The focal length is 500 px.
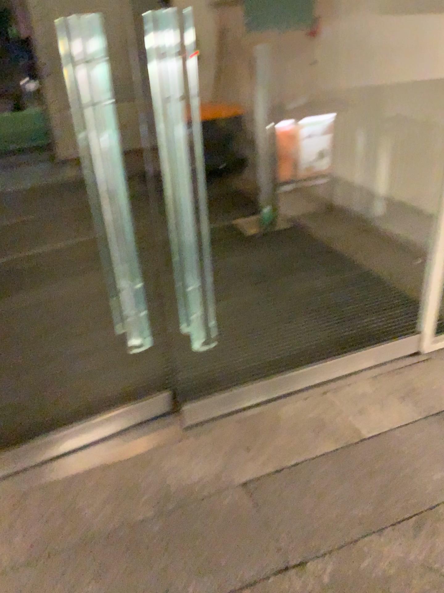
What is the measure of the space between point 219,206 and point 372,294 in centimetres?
206

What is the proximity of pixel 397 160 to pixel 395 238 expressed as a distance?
1.88 feet

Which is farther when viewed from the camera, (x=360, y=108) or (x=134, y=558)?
(x=360, y=108)

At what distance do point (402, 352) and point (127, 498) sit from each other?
147 cm

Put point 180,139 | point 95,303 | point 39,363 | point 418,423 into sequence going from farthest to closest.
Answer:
point 95,303
point 39,363
point 418,423
point 180,139

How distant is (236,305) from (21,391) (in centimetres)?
130

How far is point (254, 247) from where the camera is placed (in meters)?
3.85

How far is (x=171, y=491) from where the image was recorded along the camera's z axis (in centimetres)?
183

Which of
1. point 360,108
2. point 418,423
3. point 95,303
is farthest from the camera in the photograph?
point 360,108

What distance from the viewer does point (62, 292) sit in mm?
3391

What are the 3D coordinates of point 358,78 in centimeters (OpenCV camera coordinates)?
(99, -152, 358)

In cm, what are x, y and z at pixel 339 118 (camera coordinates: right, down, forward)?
(94, -135, 389)

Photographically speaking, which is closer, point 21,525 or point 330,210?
point 21,525

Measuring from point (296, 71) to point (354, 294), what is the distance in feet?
7.46

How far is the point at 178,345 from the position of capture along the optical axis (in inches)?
105

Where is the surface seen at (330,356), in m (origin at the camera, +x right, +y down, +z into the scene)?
(0.56, 0.34, 2.54)

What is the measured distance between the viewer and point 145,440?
2.06 metres

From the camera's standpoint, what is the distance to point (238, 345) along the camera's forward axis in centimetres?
268

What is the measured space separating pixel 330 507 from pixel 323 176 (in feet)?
10.6

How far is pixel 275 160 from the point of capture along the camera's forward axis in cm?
489

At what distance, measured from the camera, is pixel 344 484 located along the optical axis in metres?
1.81

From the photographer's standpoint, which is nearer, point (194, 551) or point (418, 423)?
point (194, 551)

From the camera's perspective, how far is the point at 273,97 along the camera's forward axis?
4711 millimetres
